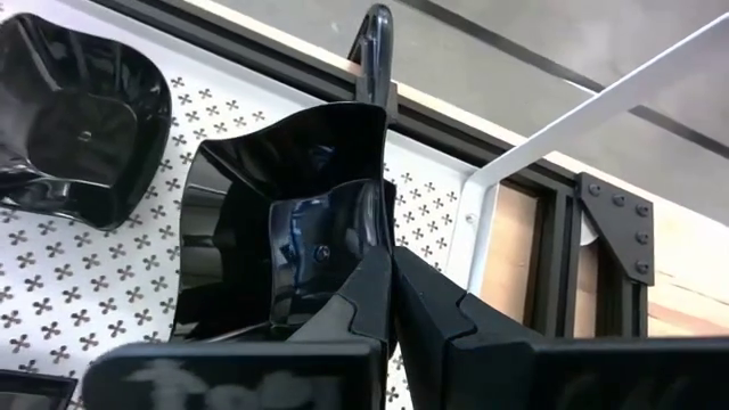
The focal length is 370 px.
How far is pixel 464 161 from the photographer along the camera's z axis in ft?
0.778

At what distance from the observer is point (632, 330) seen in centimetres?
22.6

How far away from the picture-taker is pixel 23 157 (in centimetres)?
16.2

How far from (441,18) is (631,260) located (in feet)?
4.586

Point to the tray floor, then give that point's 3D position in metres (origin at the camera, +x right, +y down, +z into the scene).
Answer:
(68, 284), at (-0.133, 0.037, 0.166)

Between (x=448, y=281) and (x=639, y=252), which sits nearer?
(x=448, y=281)

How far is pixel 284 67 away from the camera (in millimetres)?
213

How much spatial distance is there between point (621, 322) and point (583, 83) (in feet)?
5.281

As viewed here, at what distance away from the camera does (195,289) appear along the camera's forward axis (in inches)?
5.57

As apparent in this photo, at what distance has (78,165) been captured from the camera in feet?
0.558

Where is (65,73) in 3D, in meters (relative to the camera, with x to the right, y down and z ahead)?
(-0.144, -0.063, 0.178)

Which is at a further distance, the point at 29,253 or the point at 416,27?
the point at 416,27

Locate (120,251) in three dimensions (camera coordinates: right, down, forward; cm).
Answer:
(-11.6, 2.3, 17.6)

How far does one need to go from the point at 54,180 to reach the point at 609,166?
65.14 inches

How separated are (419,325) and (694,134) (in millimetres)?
2114

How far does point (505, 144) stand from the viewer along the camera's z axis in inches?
9.44

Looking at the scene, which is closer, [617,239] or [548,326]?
[548,326]

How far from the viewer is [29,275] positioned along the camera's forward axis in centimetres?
16.4
